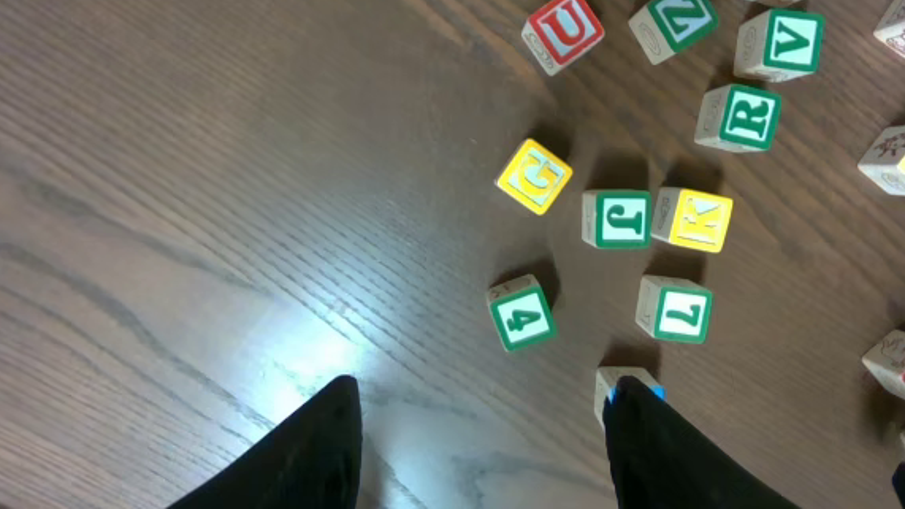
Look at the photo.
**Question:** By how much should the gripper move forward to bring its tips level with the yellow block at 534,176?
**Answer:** The yellow block at 534,176 lies ahead of the gripper tips, along the gripper axis, by 18.1 cm.

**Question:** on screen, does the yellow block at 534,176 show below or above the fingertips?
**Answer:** In the photo, the yellow block at 534,176 is above the fingertips.

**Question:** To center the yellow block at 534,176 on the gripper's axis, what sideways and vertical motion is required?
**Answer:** The sideways and vertical offset from the gripper's axis to the yellow block at 534,176 is 2.8 cm right and 2.3 cm down.

